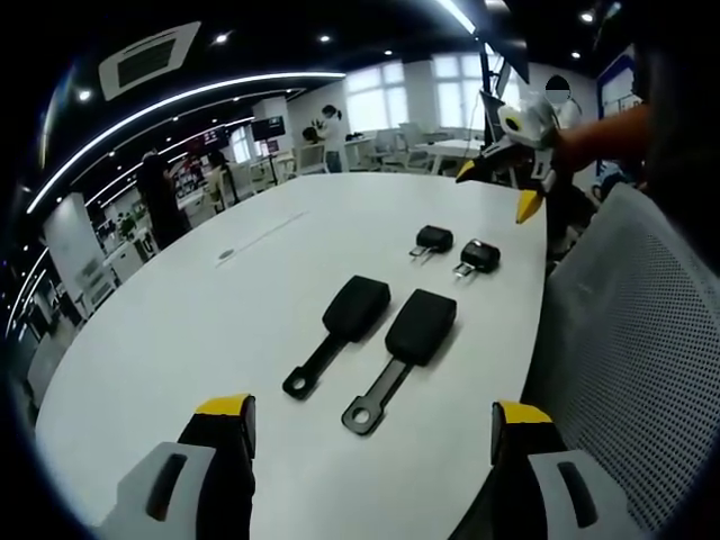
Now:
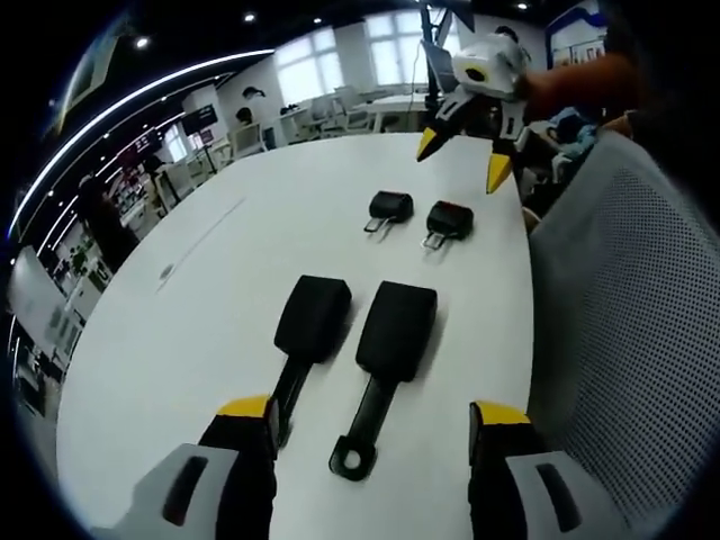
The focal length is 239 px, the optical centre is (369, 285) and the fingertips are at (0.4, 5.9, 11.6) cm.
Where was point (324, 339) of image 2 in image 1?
[363, 325]
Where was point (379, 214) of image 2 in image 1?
[424, 243]
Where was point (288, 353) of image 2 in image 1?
[330, 331]
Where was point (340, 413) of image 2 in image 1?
[361, 380]
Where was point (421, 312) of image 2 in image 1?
[442, 315]
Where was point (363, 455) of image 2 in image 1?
[372, 414]
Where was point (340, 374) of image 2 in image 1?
[369, 353]
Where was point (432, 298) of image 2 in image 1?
[453, 306]
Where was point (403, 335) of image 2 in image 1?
[425, 327]
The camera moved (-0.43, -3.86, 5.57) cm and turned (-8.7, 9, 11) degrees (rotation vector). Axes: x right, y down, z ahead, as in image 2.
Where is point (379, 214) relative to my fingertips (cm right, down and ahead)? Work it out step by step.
In image 1: (424, 243)
Lens distortion: too large to triangulate
Depth by eye ≈ 30.4 cm
Right of the camera ≈ 1.3 cm
Down from the camera ≈ -9.4 cm
Offset = (right, down, depth) - fingertips = (1.3, -9.4, 30.4) - (0.4, 5.9, 11.6) = (0.9, -15.3, 18.8) cm
Between the fingers? no
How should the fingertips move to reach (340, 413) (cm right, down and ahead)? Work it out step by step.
In image 1: (361, 380)
Lens distortion: too large to triangulate
Depth by eye ≈ 16.6 cm
Right of the camera ≈ -2.3 cm
Down from the camera ≈ 9.9 cm
Offset = (right, down, depth) - fingertips = (-2.3, 9.9, 16.6) - (0.4, 5.9, 11.6) = (-2.7, 4.0, 5.0) cm
Between the fingers? no
